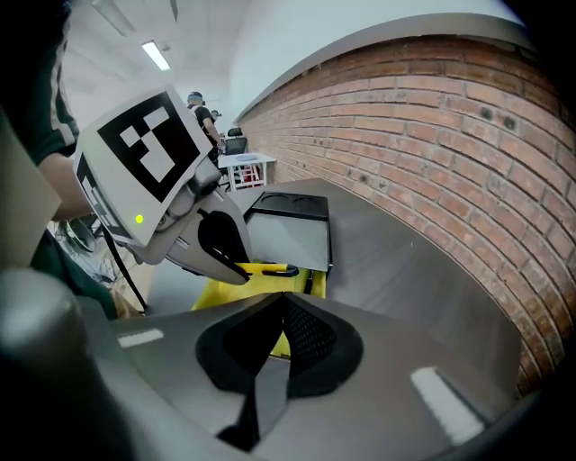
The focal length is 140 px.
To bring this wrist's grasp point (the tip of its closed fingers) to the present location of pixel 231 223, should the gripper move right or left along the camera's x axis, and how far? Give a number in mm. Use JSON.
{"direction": "left", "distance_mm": 57}

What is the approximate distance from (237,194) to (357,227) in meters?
0.535

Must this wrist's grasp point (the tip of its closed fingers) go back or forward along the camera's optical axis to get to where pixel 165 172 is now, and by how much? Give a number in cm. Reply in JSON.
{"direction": "back", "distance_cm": 4.5}

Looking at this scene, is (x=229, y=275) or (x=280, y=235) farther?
(x=280, y=235)

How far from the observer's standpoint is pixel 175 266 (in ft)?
0.912

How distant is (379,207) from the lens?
0.521 m

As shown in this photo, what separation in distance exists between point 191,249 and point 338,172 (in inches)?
29.70

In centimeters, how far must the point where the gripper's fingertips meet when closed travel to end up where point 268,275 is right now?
4.0

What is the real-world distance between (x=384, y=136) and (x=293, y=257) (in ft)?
1.867

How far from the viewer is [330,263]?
8.14 inches

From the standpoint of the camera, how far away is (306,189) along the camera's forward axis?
66.3 centimetres

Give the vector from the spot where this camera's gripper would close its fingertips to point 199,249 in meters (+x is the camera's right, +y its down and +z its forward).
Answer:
(-0.072, -0.033, 0.004)

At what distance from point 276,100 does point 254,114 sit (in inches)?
36.94

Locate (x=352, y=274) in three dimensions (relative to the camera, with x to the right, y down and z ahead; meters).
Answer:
(0.144, 0.102, 0.275)

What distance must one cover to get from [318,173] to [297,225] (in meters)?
0.663

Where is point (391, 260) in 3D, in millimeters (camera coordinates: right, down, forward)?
(271, 85, 297)

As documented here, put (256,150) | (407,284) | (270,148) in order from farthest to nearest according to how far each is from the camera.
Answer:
1. (256,150)
2. (270,148)
3. (407,284)

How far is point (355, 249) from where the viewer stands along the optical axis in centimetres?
33.4

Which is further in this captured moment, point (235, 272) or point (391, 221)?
point (391, 221)

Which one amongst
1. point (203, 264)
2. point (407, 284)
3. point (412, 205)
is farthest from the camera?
point (412, 205)

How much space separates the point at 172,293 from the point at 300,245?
0.953ft

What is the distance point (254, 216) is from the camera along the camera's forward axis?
1.118 feet

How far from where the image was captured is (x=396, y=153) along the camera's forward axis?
387mm

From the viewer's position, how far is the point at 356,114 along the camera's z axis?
46.6cm

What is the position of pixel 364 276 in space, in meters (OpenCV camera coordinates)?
(0.170, 0.108, 0.268)

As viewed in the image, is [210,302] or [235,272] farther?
[210,302]

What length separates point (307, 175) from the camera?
3.154 ft
